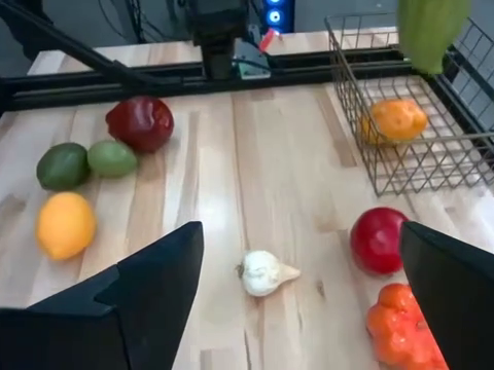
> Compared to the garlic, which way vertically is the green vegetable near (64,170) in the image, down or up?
Up
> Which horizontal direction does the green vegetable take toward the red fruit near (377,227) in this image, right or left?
Right
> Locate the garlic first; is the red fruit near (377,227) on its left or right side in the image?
Right
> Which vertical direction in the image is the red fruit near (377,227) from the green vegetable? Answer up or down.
Down
